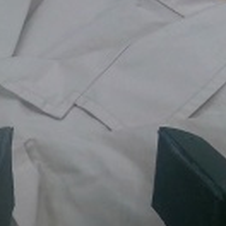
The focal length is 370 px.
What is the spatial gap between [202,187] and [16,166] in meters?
0.08

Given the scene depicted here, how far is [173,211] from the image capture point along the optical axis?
0.297ft

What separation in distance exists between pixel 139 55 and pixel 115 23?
3.4cm

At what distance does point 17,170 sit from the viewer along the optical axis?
13.9 centimetres

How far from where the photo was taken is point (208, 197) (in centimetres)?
7.6

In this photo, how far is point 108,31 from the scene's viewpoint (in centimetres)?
20.7

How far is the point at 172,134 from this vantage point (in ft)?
0.32

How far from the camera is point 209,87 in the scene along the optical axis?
178mm

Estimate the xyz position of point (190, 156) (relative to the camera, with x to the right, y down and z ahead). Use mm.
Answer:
(17, 10, 87)

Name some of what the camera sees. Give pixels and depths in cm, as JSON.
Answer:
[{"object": "collar", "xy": [52, 74], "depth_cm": 18.4}]

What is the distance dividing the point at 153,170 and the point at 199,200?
0.05 m

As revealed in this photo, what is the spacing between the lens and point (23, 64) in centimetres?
18.3

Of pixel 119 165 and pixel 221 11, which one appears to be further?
pixel 221 11

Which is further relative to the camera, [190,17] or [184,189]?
[190,17]

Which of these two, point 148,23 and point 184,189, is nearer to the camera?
point 184,189

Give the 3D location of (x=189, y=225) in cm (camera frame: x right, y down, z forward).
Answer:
(1.6, 2.5, 8.4)

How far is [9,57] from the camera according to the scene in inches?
7.54
